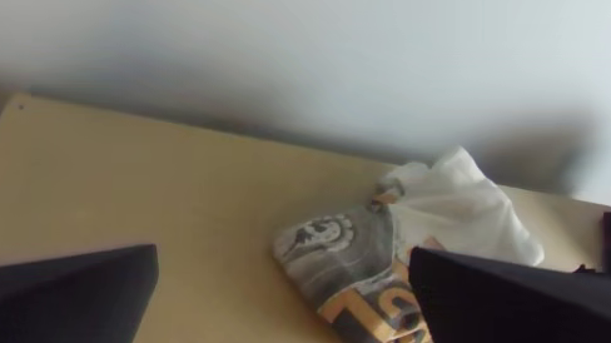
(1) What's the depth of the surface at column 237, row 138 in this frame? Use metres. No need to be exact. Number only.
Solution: 0.58
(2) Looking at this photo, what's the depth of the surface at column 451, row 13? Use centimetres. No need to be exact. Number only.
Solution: 58
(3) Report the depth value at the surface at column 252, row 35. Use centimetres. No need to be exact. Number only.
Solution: 59
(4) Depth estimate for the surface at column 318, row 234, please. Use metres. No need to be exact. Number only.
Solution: 0.46
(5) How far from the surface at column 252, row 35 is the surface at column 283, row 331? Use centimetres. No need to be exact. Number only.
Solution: 40
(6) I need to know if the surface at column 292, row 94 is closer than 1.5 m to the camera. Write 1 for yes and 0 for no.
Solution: 1
